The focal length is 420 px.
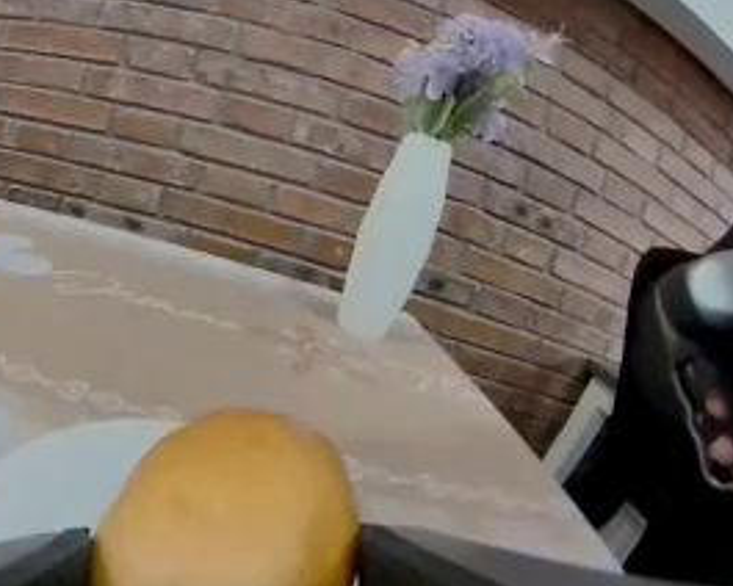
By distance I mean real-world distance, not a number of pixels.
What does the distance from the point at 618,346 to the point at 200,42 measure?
3.470ft

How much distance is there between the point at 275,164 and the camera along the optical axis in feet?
2.262

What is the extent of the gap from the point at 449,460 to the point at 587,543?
0.106 metres

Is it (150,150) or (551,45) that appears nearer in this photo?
(551,45)

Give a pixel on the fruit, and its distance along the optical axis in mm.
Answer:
[228,534], 71 mm

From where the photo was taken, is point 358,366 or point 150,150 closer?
point 358,366

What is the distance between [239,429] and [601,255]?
3.146 feet

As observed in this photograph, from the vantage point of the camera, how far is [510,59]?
366mm

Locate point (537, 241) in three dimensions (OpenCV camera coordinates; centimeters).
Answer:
(33.6, -10.0, 84.3)

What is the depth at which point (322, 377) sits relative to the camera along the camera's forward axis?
0.321 m

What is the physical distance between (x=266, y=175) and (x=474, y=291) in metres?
0.445

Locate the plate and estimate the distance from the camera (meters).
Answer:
(9, 490), 0.102 meters

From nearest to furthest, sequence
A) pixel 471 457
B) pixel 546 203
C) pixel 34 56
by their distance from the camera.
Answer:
pixel 471 457 → pixel 34 56 → pixel 546 203

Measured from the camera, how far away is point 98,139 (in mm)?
600

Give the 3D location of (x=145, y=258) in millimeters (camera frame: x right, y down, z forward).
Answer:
(-254, -45, 440)

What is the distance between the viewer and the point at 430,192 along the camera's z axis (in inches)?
16.97

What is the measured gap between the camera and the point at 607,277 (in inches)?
35.65

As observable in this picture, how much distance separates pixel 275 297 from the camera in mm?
480

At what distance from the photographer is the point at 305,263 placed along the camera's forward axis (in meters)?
0.748
